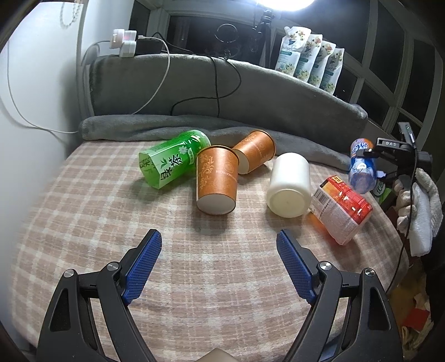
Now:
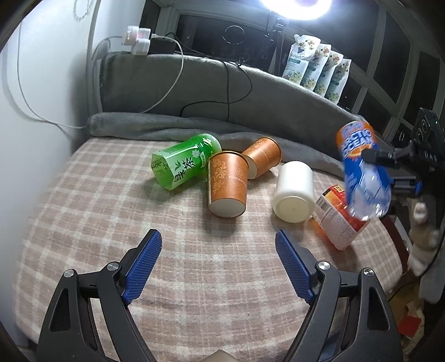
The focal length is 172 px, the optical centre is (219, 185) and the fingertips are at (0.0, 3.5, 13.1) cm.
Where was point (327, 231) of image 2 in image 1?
[327, 225]
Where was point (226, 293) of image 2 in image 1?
[215, 295]
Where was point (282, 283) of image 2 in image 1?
[278, 283]
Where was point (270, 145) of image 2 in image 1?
[262, 138]
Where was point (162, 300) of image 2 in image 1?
[148, 302]
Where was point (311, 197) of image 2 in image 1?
[307, 189]
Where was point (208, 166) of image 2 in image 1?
[196, 162]
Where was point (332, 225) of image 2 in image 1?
[332, 219]
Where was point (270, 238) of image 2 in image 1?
[264, 235]
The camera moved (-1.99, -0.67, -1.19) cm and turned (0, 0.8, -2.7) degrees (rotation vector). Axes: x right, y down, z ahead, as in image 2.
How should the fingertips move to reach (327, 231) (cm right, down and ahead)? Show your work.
Match in image 1: (327, 225)
Lens distortion: too large to triangulate
Estimated depth ≈ 24.5 cm
Right of the camera ≈ 18.6 cm
Down from the camera ≈ 8.0 cm
Offset = (right, down, depth) - fingertips = (18.6, 8.0, 24.5) - (0.0, 3.5, 13.1) = (18.6, 4.5, 11.4) cm
Would the fingertips close on that exact spot? no
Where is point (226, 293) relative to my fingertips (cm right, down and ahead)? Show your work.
Match in image 1: (215, 295)
Lens distortion: too large to triangulate
Estimated depth ≈ 17.0 cm
Right of the camera ≈ 0.8 cm
Down from the camera ≈ 12.5 cm
Offset = (right, down, depth) - fingertips = (0.8, 12.5, 17.0) - (0.0, 3.5, 13.1) = (0.8, 9.0, 3.9) cm
Would the fingertips close on that exact spot? no
